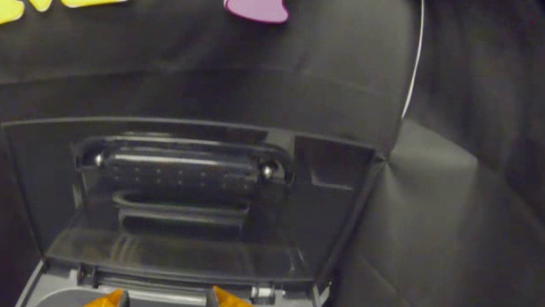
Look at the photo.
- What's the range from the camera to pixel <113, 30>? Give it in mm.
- 479 millimeters
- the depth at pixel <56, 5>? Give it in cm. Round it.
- 39 centimeters
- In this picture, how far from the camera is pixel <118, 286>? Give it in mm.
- 278 millimeters
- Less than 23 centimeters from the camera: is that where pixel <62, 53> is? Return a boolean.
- false
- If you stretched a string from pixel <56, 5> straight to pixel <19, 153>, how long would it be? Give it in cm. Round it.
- 44 centimeters
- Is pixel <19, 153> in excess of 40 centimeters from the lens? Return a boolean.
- false
